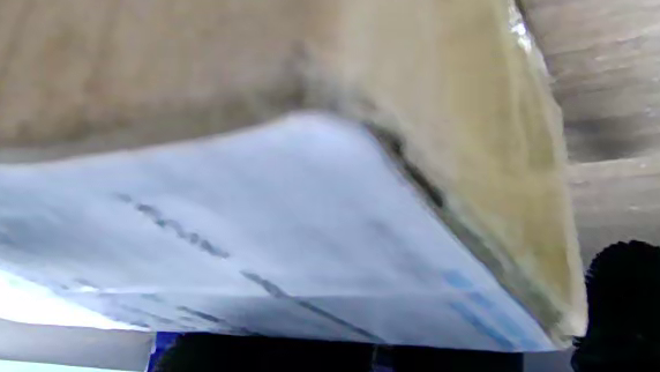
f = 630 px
How much farther away does the spot at <467, 31> sit than the box at <211, 8>? Answer in a sentence.
I'd say 20 millimeters.
distance camera the spot at <651, 52>
Tell me briefly.
Maybe 109 millimeters.
Can you tell how far the spot at <565, 4> is from the camera? Tell me briefly.
100 millimeters, roughly.
Tell me which of the spot at <40, 365> and the spot at <584, 175> sits nearer to the lens. Answer in a sentence.
It looks like the spot at <584, 175> is nearer.
How far is the spot at <140, 0> from where the picture was taken? Tell me briefly.
55 millimeters from the camera.
